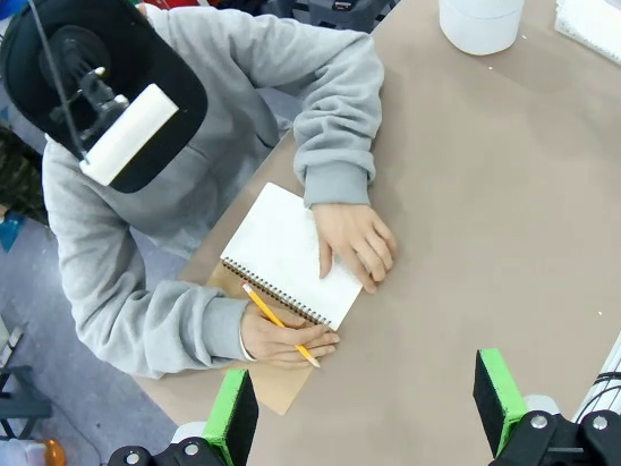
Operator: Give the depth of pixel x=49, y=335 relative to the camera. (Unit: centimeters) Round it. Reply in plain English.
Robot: The range from the camera to pixel x=49, y=335 is 170 cm.
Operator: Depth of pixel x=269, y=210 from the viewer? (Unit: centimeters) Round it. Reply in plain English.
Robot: From where the picture was taken, pixel x=269, y=210 is about 62 cm away.
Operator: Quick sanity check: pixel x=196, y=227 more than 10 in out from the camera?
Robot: yes
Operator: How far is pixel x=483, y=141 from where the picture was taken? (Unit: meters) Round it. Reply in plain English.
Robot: Along the camera's viewing axis, pixel x=483, y=141 is 0.57 m out.
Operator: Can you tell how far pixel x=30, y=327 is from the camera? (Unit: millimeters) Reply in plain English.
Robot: From the lens, pixel x=30, y=327 is about 1744 mm away.
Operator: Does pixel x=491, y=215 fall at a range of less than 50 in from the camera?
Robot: yes
